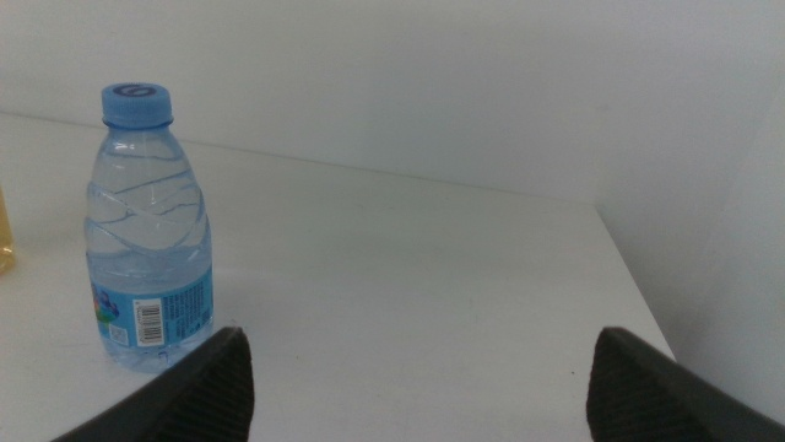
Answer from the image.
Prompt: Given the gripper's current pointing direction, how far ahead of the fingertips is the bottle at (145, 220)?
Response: 16.9 centimeters

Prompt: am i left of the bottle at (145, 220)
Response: No

